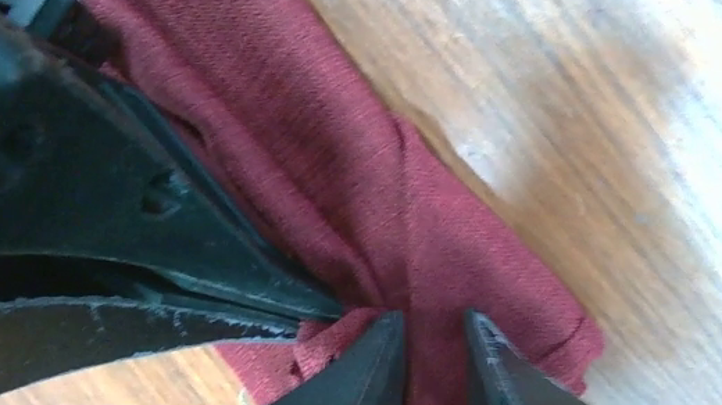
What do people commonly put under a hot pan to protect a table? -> A trivet
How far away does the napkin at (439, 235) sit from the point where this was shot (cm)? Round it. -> 15
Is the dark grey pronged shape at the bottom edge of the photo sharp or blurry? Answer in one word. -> Blurry
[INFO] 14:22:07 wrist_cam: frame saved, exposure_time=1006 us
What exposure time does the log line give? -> 1006 us
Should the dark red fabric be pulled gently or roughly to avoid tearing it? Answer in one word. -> Gently
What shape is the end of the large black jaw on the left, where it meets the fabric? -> It narrows to a tapered tip.
